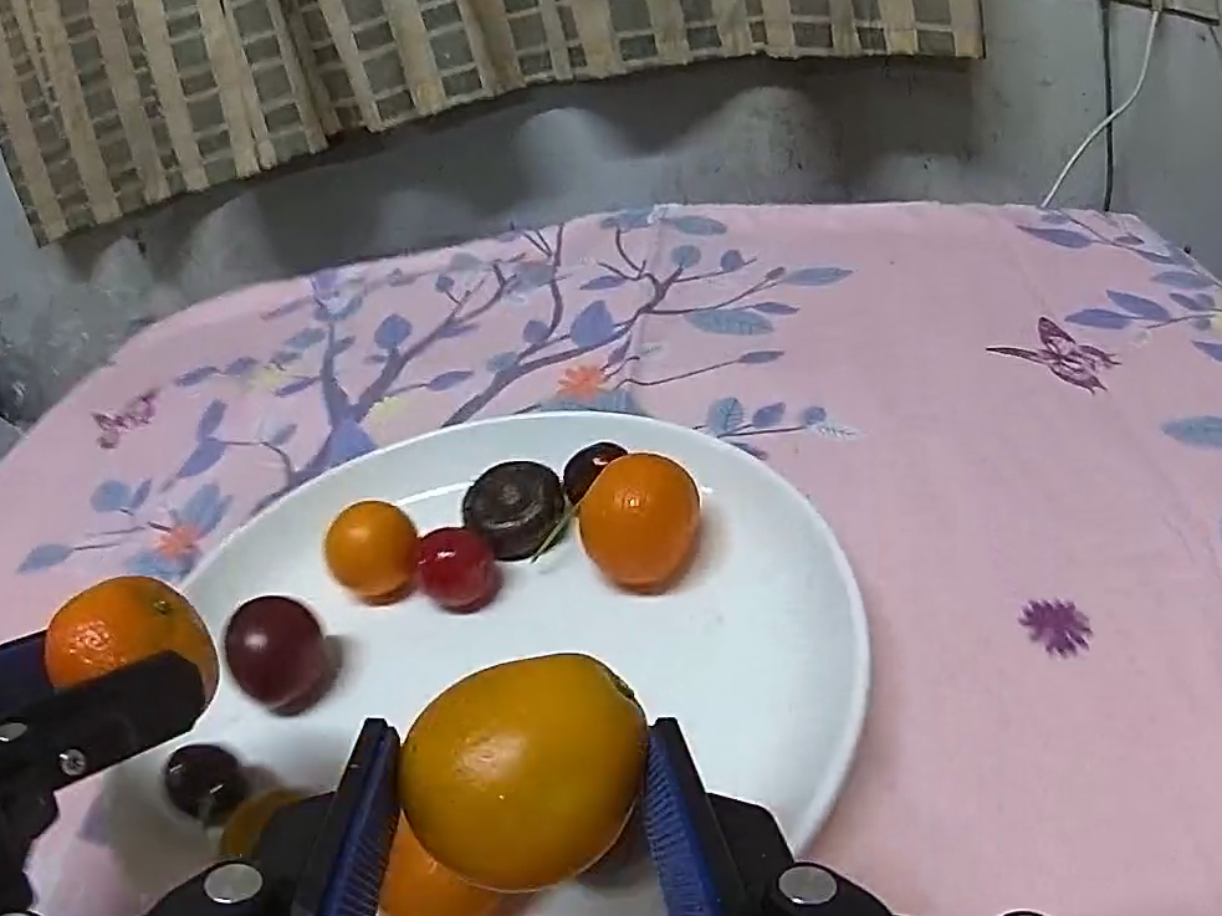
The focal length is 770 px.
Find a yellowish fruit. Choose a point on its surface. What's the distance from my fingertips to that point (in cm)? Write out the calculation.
Where the fingertips would meet: pixel (529, 758), depth: about 12.9 cm
Yellowish fruit: pixel (521, 763), depth: about 10.3 cm
Forward = object depth - fingertip depth = 10.3 - 12.9 = -2.6 cm
Right of the fingertips: about -0.1 cm
Down from the fingertips: about -0.7 cm
Distance = sqrt(forward^2 + right^2 + down^2) = sqrt((-2.6)^2 + (-0.1)^2 + (-0.7)^2) = 2.7 cm
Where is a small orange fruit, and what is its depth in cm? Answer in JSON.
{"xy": [114, 623], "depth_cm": 15.5}
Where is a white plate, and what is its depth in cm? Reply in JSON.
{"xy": [756, 651], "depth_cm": 23.7}
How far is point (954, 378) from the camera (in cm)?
32.8
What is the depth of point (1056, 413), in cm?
29.0
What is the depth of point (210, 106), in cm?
80.3
